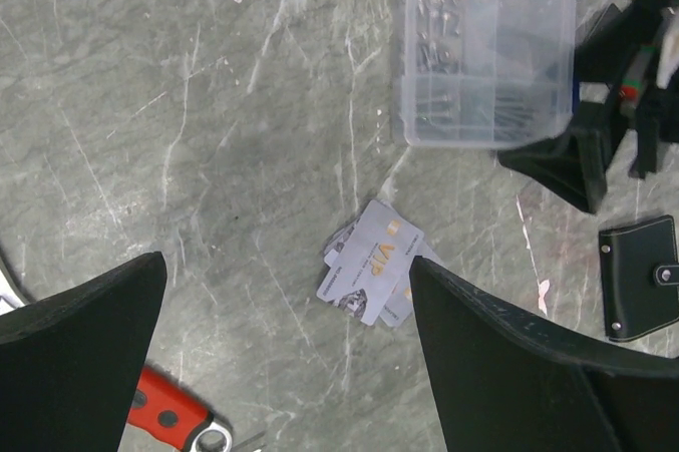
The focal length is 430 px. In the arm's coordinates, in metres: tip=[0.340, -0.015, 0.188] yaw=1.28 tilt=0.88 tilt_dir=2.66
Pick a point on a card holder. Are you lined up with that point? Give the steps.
Card holder: pixel (643, 279)
Where the gripper would land if it went straight down: (243, 231)
Gap right in the picture ≈ 0.367 m
Gap up in the picture ≈ -0.046 m
Picture right, in the arm's axes = (cos(yaw), sin(yaw)) = (cos(1.28), sin(1.28)) = (0.287, 0.958)
Picture up, in the arm's axes = (-sin(yaw), cos(yaw)) = (-0.958, 0.287)
Move = gap right · picture right + gap up · picture up = 0.367 · (0.287, 0.958) + (-0.046) · (-0.958, 0.287) = (0.149, 0.338) m
New position = tip + move = (0.340, -0.015) + (0.149, 0.338) = (0.489, 0.323) m
Length of the move = √(0.149² + 0.338²) = 0.369 m
Lined up (within 0.02 m)? 0.369 ≥ 0.02, so no
